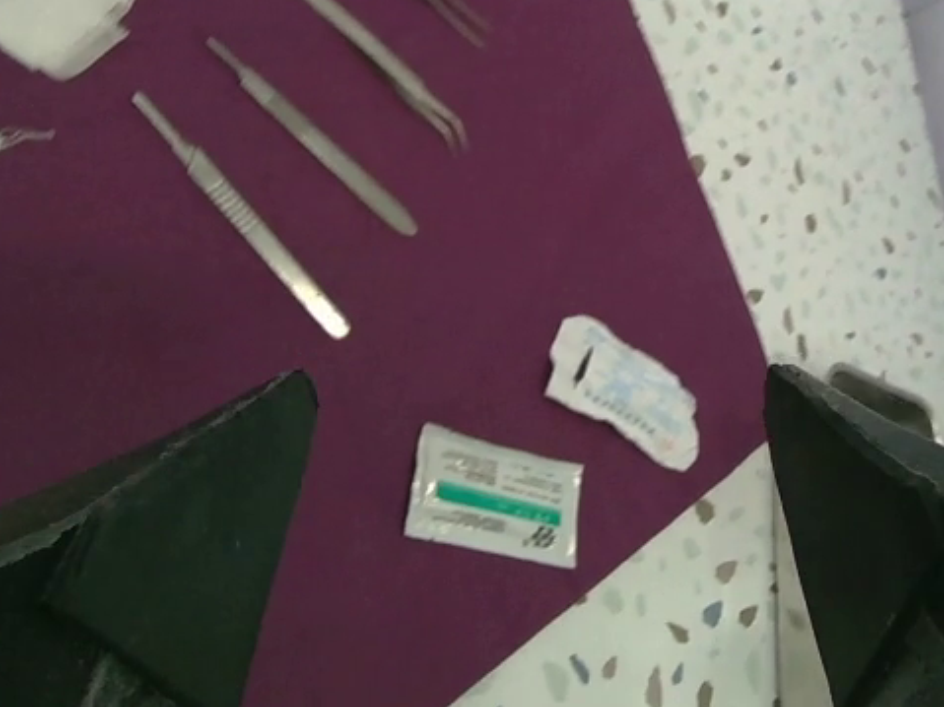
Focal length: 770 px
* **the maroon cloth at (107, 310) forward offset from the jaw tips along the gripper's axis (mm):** 85
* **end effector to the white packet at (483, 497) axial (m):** 0.068
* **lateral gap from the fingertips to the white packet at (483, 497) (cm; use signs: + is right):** -3.6
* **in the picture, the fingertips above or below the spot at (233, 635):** above
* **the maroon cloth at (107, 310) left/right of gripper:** left
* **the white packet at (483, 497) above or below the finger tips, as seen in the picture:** below
